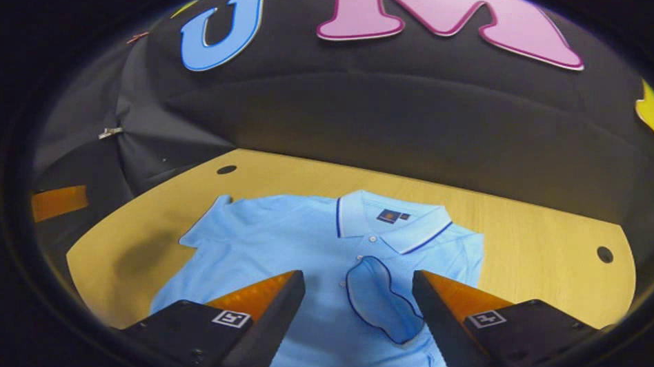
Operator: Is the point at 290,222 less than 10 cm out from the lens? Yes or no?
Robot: no
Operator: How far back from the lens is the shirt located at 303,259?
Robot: 24.5 cm
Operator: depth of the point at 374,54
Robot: 24.0 cm
